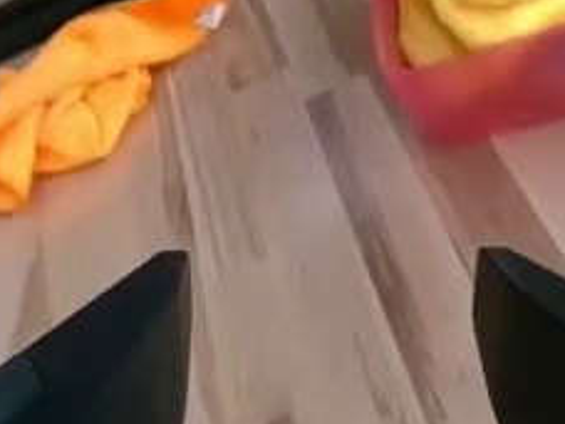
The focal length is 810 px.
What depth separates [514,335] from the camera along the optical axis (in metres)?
0.093

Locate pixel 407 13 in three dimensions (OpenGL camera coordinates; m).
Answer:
(0.074, 0.118, -0.467)

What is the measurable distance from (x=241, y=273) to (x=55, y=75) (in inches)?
9.27

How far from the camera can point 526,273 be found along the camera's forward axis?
9.7 centimetres

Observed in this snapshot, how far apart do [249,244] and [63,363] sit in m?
0.380

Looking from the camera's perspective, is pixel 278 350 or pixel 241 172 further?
pixel 241 172

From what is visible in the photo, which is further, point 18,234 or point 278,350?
point 18,234

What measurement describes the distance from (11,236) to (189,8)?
0.718 ft

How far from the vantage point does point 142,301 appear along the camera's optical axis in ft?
0.289

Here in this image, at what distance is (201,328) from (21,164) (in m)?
0.194

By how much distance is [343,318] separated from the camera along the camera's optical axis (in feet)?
1.312

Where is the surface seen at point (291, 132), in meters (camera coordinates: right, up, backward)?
(0.005, 0.050, -0.501)

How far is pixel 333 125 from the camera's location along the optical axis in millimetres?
490

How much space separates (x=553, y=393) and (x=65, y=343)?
0.049 metres

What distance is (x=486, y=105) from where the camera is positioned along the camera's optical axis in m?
0.422

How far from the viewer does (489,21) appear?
0.422 m

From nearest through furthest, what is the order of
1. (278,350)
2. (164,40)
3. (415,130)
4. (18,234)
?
(278,350)
(415,130)
(18,234)
(164,40)

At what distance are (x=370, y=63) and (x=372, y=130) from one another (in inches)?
2.42

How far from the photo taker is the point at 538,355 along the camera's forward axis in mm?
86

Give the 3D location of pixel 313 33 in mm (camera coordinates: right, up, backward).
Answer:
(22, 126, -556)

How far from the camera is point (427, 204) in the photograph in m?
0.426

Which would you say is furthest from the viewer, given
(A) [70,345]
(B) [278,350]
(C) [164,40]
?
(C) [164,40]

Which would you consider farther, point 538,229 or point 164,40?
point 164,40
